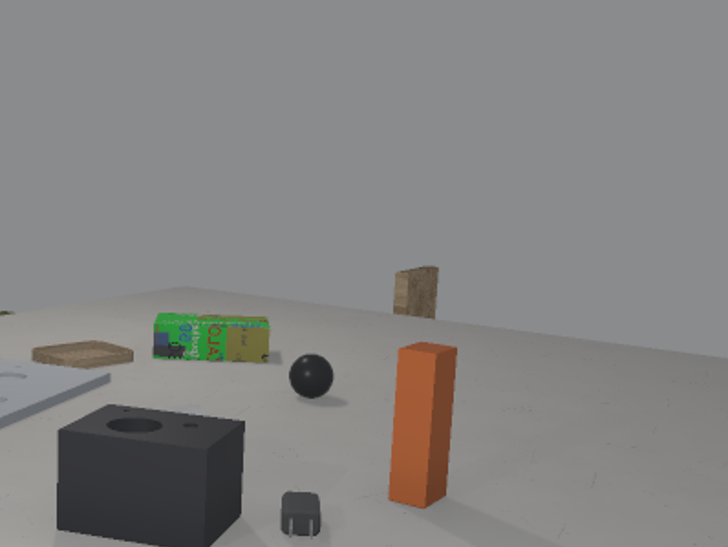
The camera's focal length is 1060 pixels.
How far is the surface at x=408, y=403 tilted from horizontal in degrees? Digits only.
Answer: 90
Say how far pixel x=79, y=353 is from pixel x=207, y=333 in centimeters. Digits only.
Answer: 14
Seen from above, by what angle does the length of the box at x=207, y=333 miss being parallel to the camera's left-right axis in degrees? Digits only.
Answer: 7
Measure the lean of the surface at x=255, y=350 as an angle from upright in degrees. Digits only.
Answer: 0
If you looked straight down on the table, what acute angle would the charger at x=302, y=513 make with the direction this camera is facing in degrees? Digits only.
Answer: 4
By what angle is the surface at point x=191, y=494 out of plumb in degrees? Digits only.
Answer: 0
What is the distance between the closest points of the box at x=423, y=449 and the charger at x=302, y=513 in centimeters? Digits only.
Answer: 6
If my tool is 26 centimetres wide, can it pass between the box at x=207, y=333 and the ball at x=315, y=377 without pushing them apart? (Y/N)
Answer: N.
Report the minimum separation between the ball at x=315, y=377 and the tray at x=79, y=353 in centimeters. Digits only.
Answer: 20
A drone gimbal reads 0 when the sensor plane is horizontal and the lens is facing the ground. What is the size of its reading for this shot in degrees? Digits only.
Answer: 83
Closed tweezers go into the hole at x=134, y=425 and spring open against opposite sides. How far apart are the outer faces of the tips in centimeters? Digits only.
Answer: 4
